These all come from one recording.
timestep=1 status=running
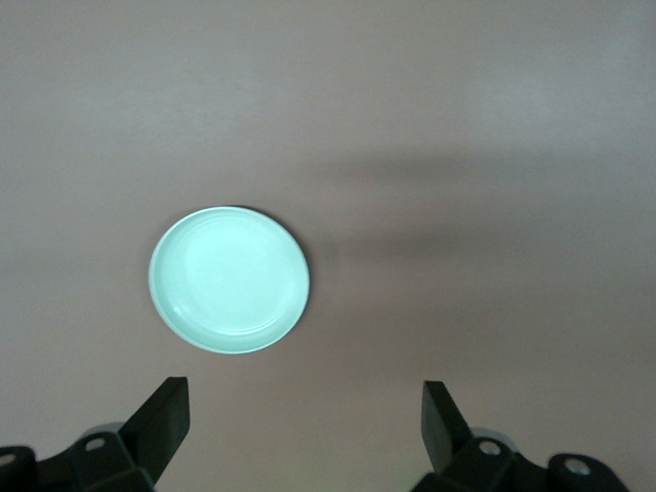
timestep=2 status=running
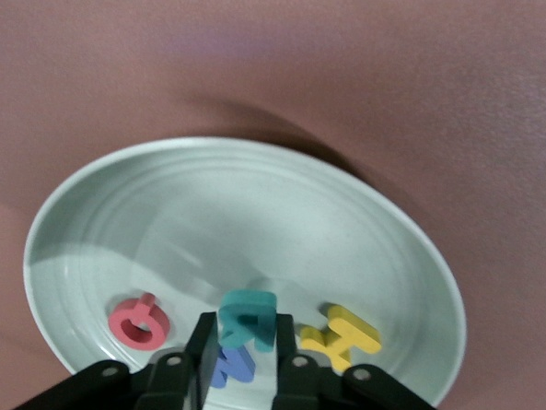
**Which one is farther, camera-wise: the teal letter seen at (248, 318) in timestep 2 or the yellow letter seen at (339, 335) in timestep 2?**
the yellow letter

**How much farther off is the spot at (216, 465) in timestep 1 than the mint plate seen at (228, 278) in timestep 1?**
8.1 cm

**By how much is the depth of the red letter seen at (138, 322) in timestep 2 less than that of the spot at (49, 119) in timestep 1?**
27.2 cm

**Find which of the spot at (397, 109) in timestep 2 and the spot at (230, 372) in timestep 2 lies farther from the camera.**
the spot at (230, 372) in timestep 2

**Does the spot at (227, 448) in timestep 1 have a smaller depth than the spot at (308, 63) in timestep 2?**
no

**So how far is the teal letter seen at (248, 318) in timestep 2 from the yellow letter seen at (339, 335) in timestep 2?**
5.4 cm

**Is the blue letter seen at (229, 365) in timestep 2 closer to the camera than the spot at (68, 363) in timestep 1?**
yes

